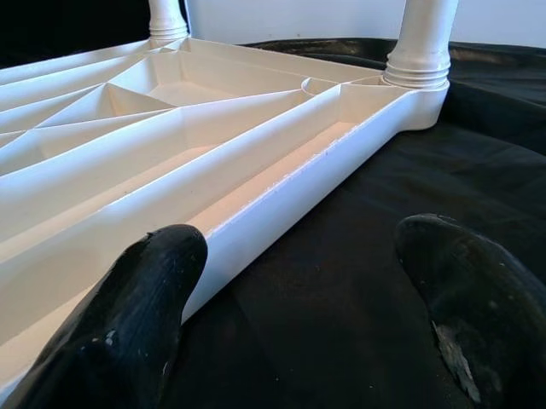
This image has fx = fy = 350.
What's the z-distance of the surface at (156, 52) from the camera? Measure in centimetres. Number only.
38.2
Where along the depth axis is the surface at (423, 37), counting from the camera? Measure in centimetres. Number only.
24.9
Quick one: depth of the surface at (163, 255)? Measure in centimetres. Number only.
7.5
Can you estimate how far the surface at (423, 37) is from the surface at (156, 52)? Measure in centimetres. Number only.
27.9
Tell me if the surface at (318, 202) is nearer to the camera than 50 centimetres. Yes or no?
yes
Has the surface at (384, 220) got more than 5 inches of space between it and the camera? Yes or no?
yes
